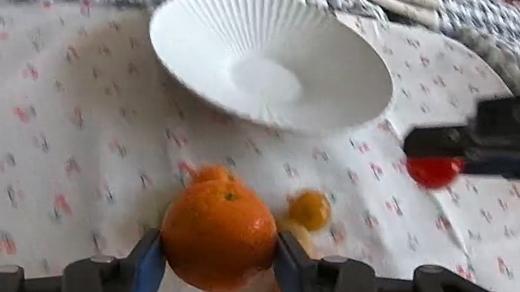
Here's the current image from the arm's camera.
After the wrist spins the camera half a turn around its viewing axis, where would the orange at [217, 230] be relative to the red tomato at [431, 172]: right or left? right
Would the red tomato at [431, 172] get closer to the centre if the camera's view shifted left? no
